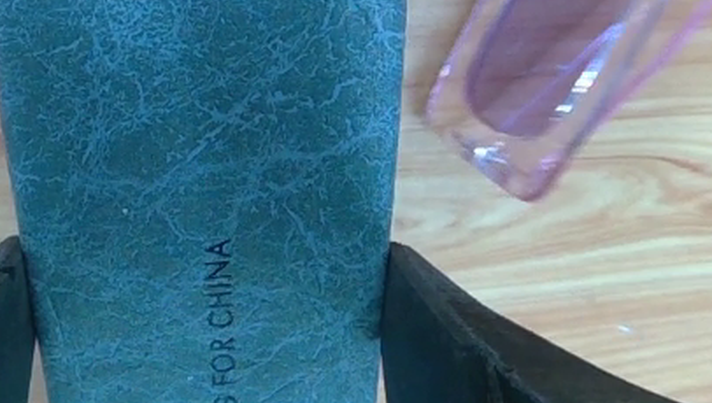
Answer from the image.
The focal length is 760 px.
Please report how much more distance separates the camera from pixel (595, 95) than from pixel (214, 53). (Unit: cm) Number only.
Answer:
9.1
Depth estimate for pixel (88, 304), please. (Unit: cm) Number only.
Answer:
12.5
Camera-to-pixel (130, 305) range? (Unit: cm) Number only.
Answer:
12.7
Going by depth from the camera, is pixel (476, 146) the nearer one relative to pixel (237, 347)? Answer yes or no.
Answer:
No
